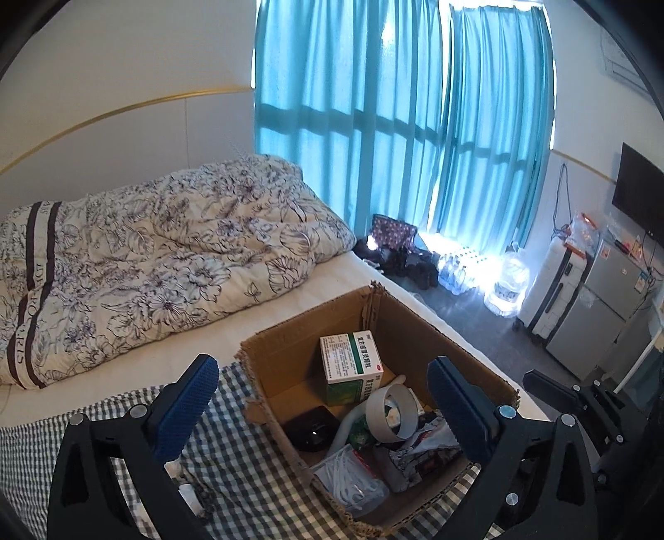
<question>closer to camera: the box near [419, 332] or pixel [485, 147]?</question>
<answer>Going with the box near [419, 332].</answer>
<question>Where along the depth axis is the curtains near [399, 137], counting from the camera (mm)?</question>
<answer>It's roughly 1606 mm from the lens.</answer>
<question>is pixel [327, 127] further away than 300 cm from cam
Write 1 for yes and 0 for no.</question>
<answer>0</answer>
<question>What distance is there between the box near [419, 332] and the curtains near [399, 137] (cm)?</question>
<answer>~177.3 cm</answer>
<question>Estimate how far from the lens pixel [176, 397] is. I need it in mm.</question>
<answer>About 74 mm from the camera.</answer>
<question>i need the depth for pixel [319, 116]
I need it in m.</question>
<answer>It's 1.225 m away.</answer>
